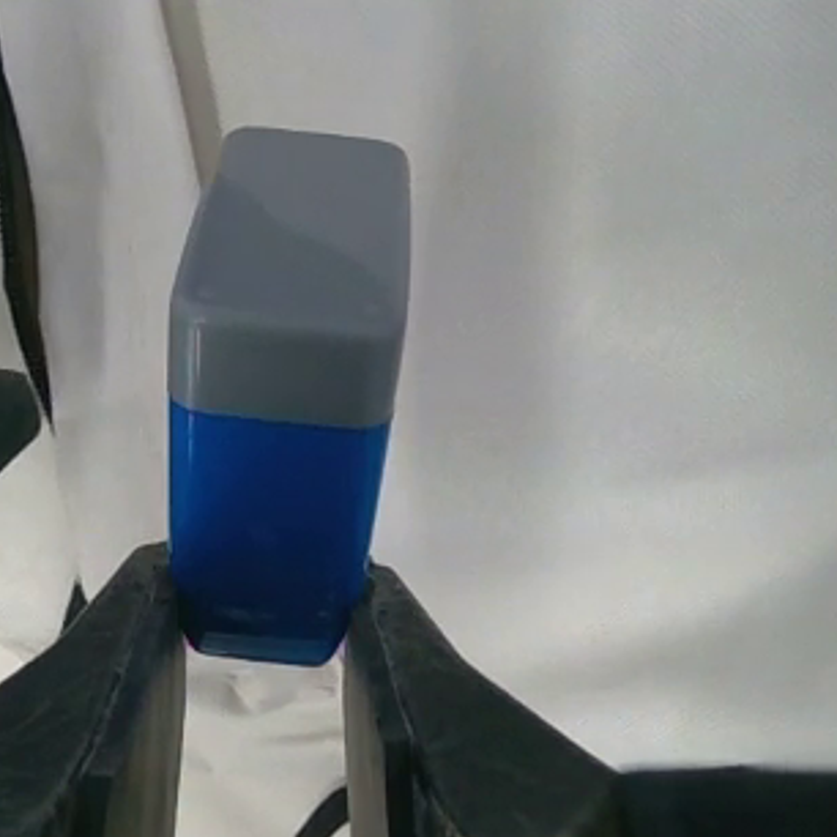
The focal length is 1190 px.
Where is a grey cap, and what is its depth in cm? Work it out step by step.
Location: (294, 269)
Edges: (180, 265), (406, 288)
Size in pixels = √((406 − 180)² + (288 − 265)²) = 227 px
Physical size ≈ 2.3 cm
Depth = focal length × physical size ÷ size in pixels = 1190 × 2.3 ÷ 227 = 12.1 cm
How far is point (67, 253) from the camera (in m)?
0.234
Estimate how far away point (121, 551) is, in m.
0.245
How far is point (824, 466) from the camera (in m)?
0.193
